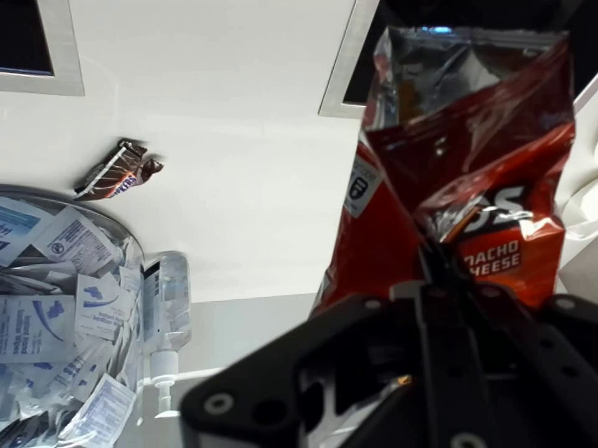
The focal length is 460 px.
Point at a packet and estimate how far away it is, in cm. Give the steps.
Position in the image: (468, 132)
Endpoints: (354, 164), (555, 185)
Size in pixels = √((555 − 354)² + (185 − 164)²) = 202 px
True size ≈ 6.8 cm
Distance from the camera = focal length × true size ÷ size in pixels = 460 × 6.8 ÷ 202 = 15.5 cm
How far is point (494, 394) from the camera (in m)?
0.090
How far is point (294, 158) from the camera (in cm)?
45.0
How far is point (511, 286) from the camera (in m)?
0.164
